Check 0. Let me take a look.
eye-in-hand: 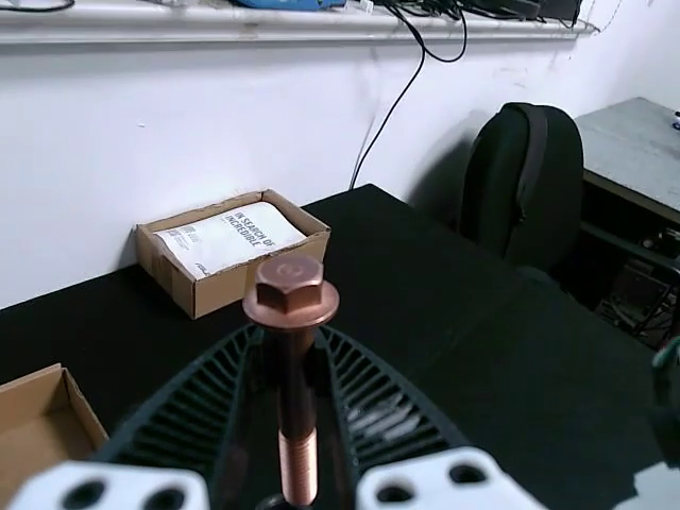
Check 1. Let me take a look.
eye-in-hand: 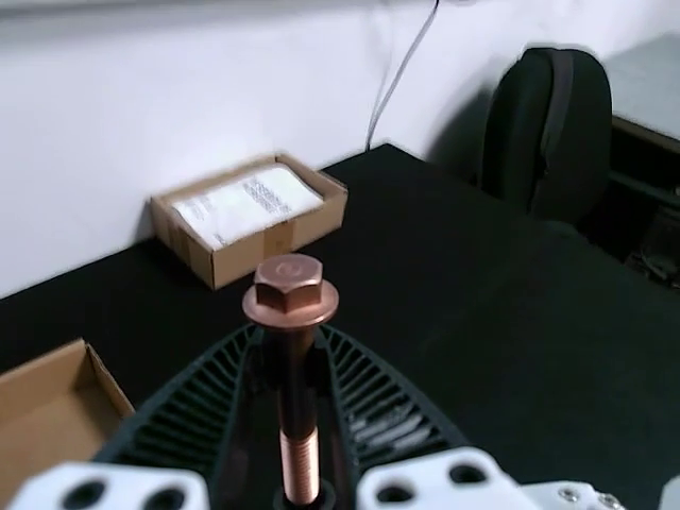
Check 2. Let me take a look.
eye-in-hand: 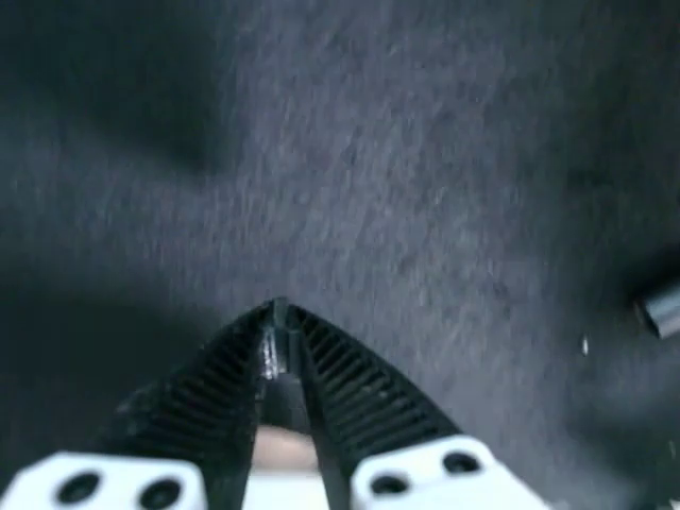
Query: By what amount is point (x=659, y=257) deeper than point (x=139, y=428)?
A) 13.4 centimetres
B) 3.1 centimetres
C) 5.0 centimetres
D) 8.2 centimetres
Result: D
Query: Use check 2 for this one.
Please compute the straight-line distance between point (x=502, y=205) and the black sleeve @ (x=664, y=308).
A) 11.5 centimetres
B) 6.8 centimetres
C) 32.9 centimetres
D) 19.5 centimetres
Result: B
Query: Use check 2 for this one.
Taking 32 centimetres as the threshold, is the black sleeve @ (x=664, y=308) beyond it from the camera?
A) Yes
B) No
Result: B
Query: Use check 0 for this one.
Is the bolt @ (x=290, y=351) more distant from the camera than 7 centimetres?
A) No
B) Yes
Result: B
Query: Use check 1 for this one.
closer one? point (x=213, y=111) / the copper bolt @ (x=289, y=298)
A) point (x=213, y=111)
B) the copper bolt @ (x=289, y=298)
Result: B
